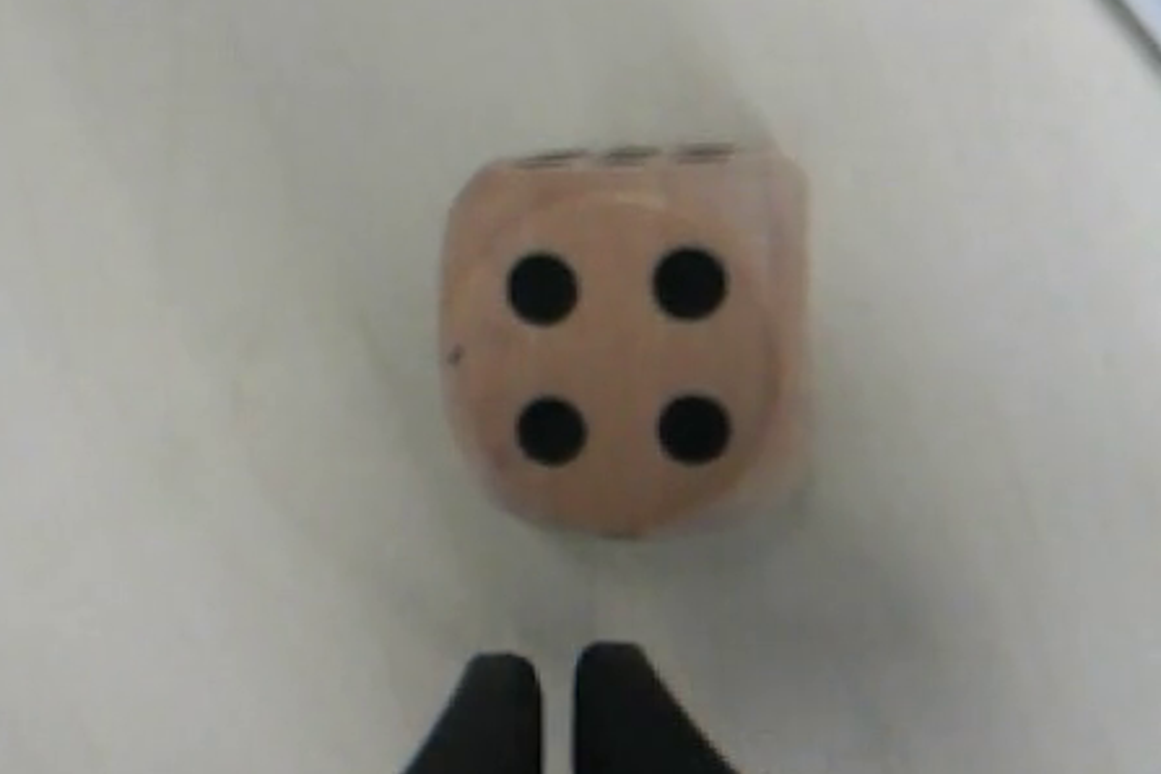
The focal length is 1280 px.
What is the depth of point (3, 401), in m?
0.141
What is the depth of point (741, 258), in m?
0.104
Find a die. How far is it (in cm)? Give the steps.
Pixel: (622, 341)
Endpoints: (440, 341), (803, 341)
Apparent size = 803 - 440 = 363 px
Real size ≈ 3.1 cm
Depth = focal length * real size / apparent size = 1280 * 3.1 / 363 = 10.9 cm
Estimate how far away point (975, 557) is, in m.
0.124
